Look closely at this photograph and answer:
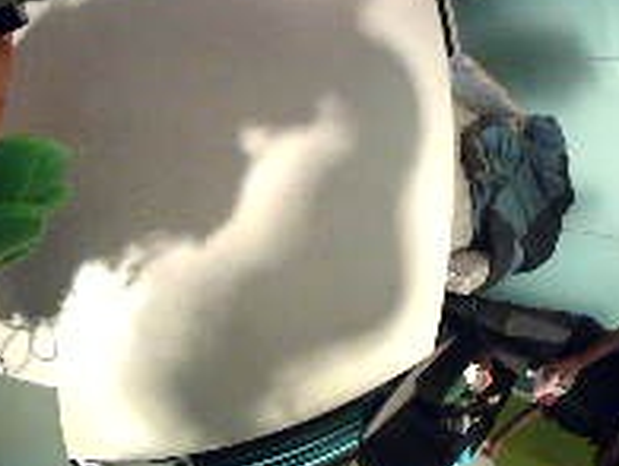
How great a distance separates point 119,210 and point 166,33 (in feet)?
0.357

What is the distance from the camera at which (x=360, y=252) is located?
19.3 centimetres

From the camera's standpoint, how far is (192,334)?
13.4 centimetres

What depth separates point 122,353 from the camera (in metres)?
0.112

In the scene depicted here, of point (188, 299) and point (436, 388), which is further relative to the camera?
point (436, 388)

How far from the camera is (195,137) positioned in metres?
0.122

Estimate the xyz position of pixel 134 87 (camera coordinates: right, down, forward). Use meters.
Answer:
(-0.097, -0.080, 0.099)

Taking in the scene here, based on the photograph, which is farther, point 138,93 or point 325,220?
point 325,220

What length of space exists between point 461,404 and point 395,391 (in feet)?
0.966

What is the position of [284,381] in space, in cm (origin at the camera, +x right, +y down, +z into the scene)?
(-2.1, 12.0, 17.2)

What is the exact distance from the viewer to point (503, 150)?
0.754 meters

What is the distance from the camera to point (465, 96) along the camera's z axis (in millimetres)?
775

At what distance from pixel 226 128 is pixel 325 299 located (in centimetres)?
13.9

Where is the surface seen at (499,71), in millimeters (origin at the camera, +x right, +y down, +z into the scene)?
(1543, -1306, 1325)

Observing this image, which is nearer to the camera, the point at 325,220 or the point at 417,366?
the point at 325,220

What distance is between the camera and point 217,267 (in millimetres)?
138

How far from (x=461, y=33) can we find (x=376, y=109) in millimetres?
2288

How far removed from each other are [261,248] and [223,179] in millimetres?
49

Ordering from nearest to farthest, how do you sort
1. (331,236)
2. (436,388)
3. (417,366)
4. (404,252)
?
(331,236) < (404,252) < (436,388) < (417,366)

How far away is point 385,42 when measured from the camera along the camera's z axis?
0.593 ft

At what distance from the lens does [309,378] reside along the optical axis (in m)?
0.185

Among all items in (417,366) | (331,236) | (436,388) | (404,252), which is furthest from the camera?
(417,366)

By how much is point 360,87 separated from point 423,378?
1.024 meters
